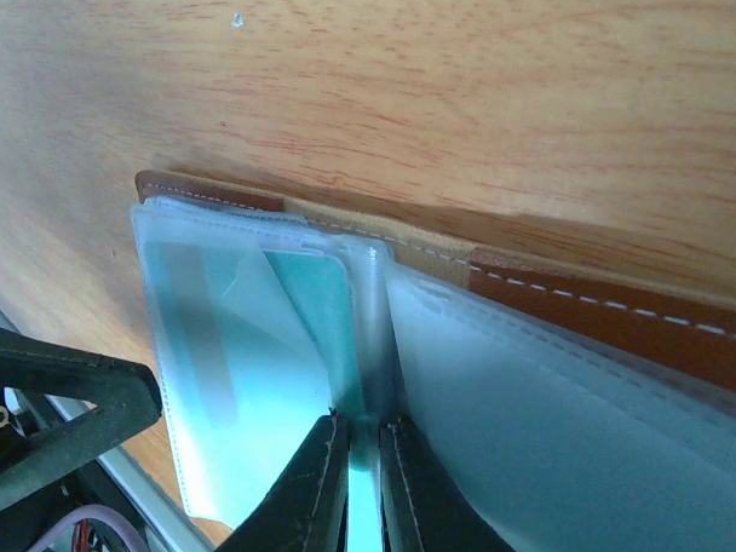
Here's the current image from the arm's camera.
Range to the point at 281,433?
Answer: 10.4 centimetres
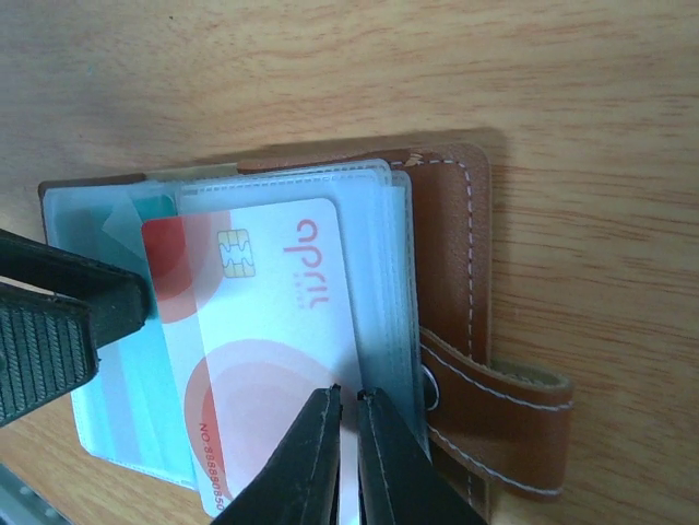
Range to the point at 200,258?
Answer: 10.3 centimetres
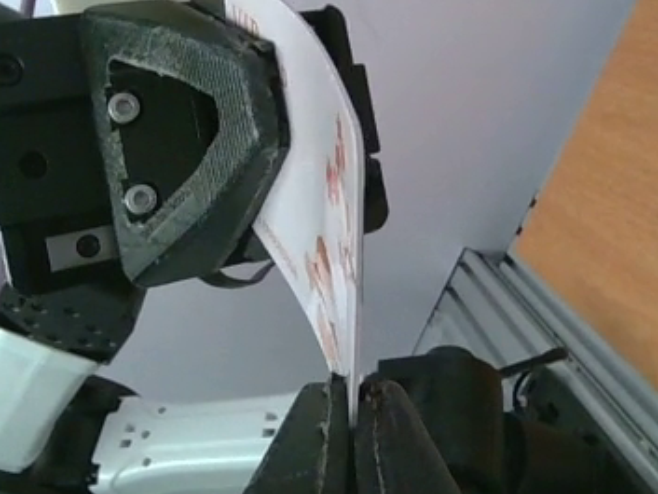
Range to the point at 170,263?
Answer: 16.1 centimetres
